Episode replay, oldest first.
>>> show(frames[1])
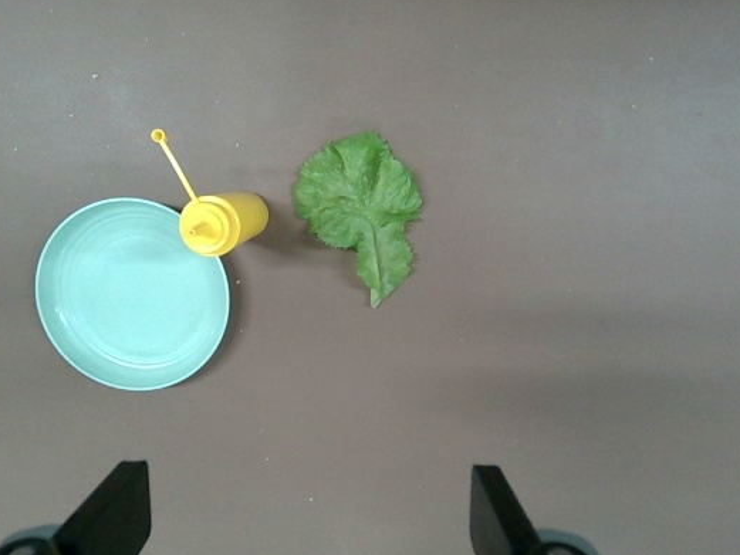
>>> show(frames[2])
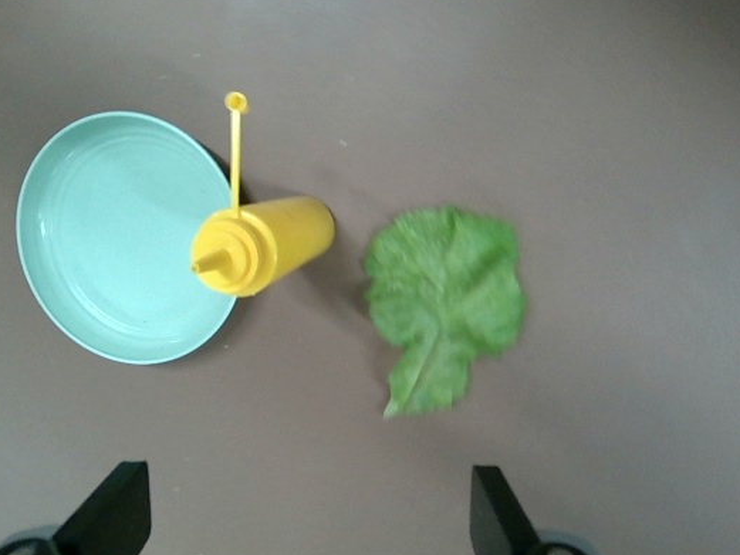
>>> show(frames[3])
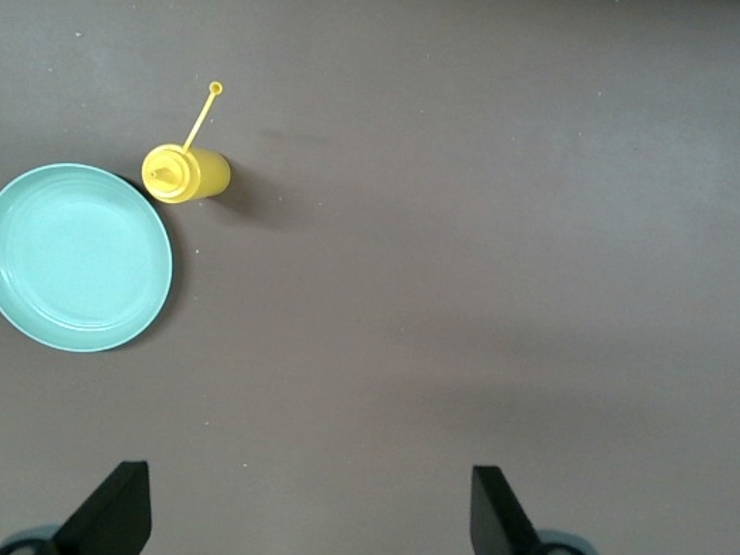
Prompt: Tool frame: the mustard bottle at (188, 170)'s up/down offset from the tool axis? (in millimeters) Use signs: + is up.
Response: 112

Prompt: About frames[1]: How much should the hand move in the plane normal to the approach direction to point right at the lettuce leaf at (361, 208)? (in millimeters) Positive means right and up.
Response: [24, 84]

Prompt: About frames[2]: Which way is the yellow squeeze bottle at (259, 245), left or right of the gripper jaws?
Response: left

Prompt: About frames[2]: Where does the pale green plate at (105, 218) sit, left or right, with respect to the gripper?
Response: left

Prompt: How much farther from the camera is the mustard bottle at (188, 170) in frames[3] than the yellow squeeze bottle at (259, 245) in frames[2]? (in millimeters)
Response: 159

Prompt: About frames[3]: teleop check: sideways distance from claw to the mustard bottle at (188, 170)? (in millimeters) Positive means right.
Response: -117

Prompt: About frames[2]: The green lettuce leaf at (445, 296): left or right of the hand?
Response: right

